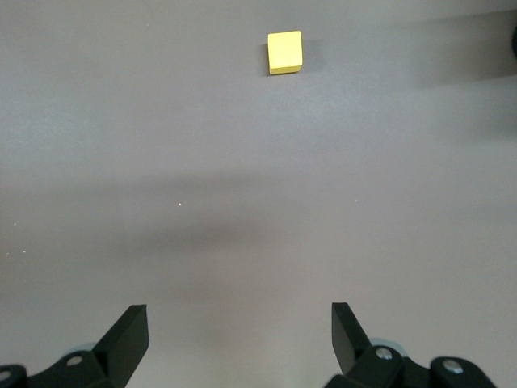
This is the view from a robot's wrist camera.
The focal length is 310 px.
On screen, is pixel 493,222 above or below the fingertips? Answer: In the frame, pixel 493,222 is above the fingertips.
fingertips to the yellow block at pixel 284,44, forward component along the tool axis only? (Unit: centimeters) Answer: Approx. 32.8 cm.
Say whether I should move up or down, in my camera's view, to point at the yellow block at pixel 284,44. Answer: Up, as the camera sees it.
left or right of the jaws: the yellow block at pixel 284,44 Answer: Easy: right.
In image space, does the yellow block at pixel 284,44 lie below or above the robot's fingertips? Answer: In the image, the yellow block at pixel 284,44 is above the robot's fingertips.
